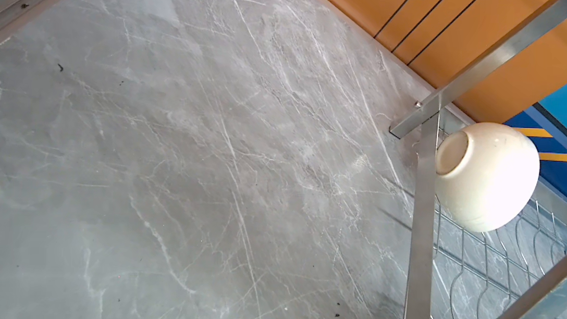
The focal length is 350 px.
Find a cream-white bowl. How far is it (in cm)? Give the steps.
Pixel: (487, 159)
Opposite edges: (486, 122), (489, 229)
Apparent size = √((489 − 486)² + (229 − 122)²) = 107 px
Physical size ≈ 10.3 cm
Distance from the camera = focal length × physical size ÷ apparent size = 350 × 10.3 ÷ 107 = 33.7 cm
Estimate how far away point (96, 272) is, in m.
0.233
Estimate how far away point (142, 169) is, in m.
0.276
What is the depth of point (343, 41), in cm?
49.3
